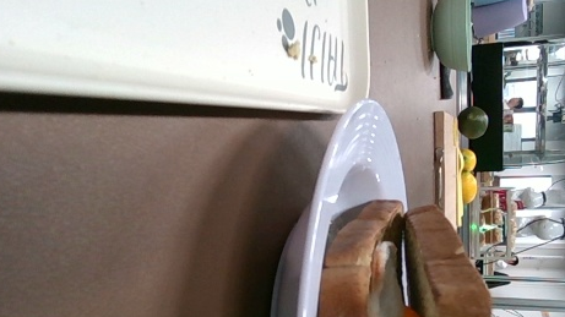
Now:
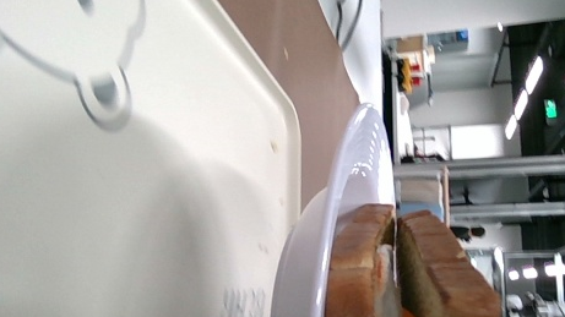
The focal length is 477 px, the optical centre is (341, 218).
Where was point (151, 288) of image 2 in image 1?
out of view
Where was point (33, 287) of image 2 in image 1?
out of view
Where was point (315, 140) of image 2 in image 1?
out of view
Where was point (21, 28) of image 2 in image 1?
out of view
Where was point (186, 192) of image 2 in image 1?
out of view
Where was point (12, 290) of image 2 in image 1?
out of view
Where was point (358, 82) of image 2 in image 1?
out of view
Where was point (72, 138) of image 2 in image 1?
out of view
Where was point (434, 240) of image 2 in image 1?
moved
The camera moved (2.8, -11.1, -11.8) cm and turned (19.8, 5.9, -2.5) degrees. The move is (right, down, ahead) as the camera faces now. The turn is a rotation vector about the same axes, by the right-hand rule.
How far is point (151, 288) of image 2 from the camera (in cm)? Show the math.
Match in image 1: out of view, so can't triangulate
Estimated depth ≈ 24.2 cm
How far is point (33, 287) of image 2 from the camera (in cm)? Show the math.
Match in image 1: out of view, so can't triangulate
Estimated depth ≈ 17.1 cm
